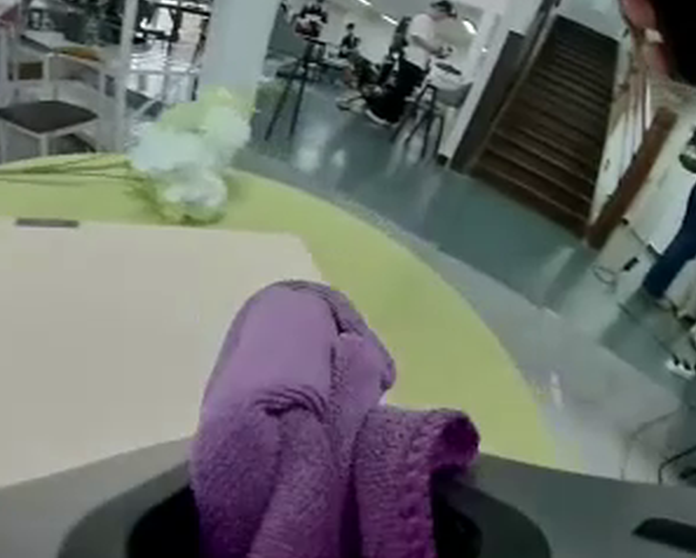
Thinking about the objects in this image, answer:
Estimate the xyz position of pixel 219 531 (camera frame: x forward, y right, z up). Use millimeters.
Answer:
(70, -28, -59)

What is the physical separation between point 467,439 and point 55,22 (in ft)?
10.435

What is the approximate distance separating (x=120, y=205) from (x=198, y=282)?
17.5 centimetres

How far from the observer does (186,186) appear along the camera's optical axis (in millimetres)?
260

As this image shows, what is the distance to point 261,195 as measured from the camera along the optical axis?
0.396 metres

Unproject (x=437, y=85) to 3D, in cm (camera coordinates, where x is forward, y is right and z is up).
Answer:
(277.5, 79.5, 164.1)

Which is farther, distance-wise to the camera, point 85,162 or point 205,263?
point 85,162

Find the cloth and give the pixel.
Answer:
[315, 521]

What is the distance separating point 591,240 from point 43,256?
11.671 ft

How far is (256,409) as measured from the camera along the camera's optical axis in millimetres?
69

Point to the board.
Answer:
(8,336)

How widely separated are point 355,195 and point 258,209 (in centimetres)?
149.6

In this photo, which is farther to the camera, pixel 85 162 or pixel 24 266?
pixel 85 162

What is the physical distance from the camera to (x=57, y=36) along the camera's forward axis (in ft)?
5.296

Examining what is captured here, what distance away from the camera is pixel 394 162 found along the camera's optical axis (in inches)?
102.59

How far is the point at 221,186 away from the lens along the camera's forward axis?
29.6cm

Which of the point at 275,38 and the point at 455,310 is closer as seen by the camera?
the point at 455,310

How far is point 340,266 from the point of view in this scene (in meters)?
0.336

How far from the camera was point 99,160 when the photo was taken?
341 mm

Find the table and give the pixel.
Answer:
(55, 334)
